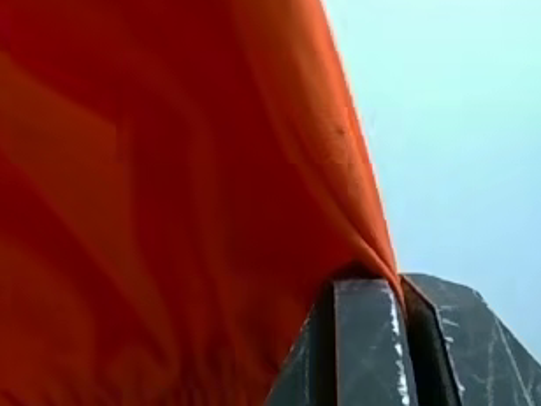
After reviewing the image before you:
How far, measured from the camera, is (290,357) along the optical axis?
0.074m

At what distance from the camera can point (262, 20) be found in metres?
0.083

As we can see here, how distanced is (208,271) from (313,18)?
0.043 meters

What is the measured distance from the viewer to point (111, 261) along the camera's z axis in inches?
4.36

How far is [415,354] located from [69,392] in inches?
2.57

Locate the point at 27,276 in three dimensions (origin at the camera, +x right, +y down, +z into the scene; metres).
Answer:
(-0.038, 0.012, 0.113)

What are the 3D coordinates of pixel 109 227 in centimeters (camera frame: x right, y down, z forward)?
(-2.4, 0.4, 10.9)

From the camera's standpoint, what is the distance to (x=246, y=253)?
4.00 inches

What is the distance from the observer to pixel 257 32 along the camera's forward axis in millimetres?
83

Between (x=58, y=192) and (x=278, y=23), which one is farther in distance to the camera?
(x=58, y=192)

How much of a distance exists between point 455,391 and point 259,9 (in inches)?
1.89

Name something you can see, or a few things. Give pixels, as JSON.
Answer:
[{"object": "shorts", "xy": [14, 231]}]

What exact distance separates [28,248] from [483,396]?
7.6 centimetres

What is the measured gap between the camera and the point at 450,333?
0.236ft

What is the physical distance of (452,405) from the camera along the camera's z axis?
6.4 centimetres

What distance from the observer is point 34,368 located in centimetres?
11.5

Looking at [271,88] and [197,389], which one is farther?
[197,389]
